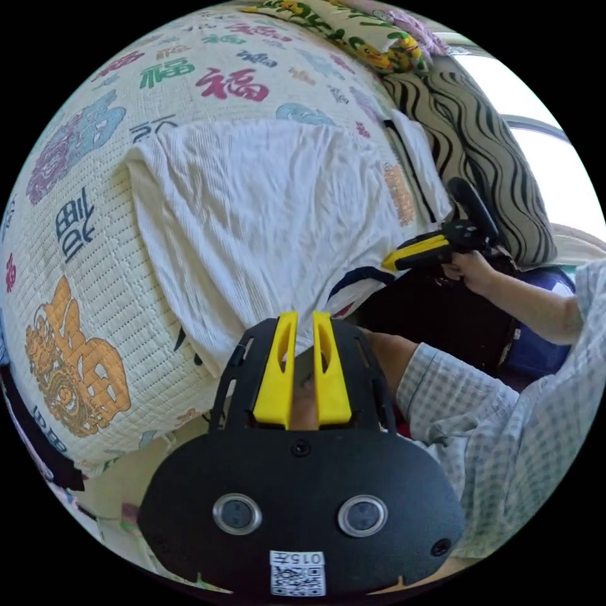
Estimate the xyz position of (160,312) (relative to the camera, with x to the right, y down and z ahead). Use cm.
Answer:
(-12.0, 0.4, 11.7)

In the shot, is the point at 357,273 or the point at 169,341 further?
the point at 357,273

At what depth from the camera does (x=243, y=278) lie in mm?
153

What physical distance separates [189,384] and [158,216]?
15.0cm

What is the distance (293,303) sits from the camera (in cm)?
18.3

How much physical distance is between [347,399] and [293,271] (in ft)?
0.448

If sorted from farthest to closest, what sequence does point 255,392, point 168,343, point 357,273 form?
point 357,273 → point 168,343 → point 255,392

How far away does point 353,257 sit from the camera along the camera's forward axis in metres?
0.222

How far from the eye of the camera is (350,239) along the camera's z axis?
213 millimetres

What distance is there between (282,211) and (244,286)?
0.086 m

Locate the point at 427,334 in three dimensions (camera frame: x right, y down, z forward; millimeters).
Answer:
(392, 84, 493)

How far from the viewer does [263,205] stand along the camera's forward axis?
0.504 ft

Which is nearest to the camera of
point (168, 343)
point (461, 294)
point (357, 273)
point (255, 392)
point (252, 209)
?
point (255, 392)

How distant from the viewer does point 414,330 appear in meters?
0.526

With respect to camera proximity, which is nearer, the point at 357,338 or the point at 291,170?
the point at 357,338

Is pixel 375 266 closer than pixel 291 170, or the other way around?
pixel 291 170

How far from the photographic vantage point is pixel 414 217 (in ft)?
1.160

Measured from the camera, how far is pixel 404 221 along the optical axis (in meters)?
0.317

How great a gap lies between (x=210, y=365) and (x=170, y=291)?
0.234ft

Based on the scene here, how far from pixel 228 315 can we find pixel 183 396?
94 mm

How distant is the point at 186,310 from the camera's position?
124 mm

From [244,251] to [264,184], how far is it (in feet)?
0.241

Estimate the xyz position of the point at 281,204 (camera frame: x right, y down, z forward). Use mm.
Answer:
(-26, -107, 163)
